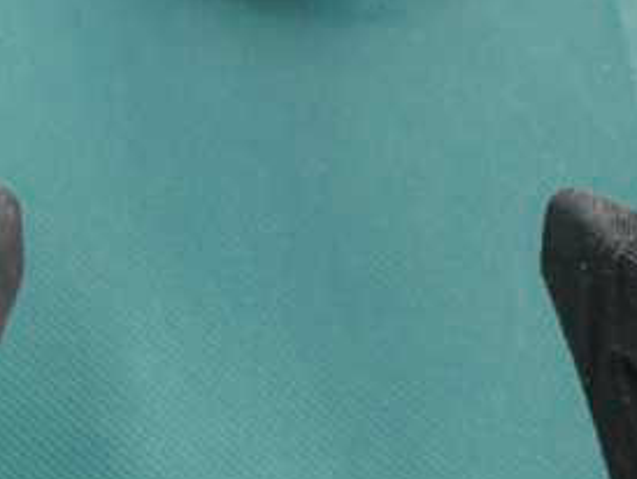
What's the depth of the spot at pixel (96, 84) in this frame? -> 25.8 cm
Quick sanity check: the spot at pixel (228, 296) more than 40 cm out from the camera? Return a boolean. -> false
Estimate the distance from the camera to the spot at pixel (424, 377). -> 24.5 cm
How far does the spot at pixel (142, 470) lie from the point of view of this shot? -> 24.3 cm
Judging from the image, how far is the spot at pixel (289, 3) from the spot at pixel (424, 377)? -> 7.0 cm
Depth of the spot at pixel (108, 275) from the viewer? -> 25.1 cm
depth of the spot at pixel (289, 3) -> 26.0 cm
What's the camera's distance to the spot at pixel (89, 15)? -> 26.1 cm
